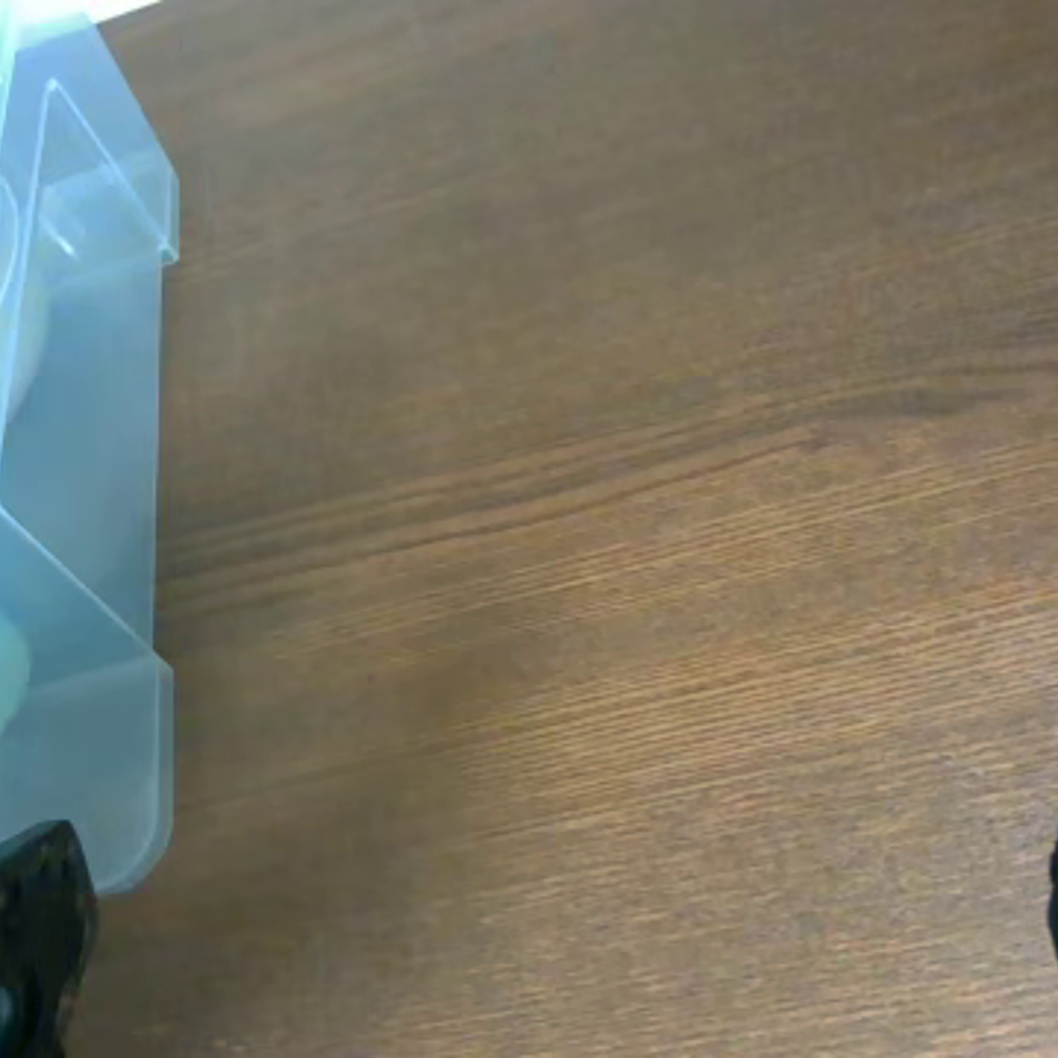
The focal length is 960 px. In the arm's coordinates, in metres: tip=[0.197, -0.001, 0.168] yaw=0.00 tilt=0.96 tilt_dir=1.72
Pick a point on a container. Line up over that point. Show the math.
Container: at (10, 545)
Where the gripper would land: (695, 996)
Error right in the image ≈ -0.172 m
Error up in the image ≈ 0.106 m
Image right, in the arm's axes = (cos(yaw), sin(yaw)) = (cos(0.00), sin(0.00)) = (1.000, 0.000)
Image up, in the arm's axes = (-sin(yaw), cos(yaw)) = (0.000, 1.000)
Move = error right · image right + error up · image up = -0.172 · (1.000, 0.000) + 0.106 · (0.000, 1.000) = (-0.172, 0.106) m
Goal = tip + move = (0.197, -0.001) + (-0.172, 0.106) = (0.025, 0.105) m
Length of the move = √((-0.172)² + 0.106²) = 0.202 m
Already lined up (within 0.02 m)? 0.202 ≥ 0.02, so no
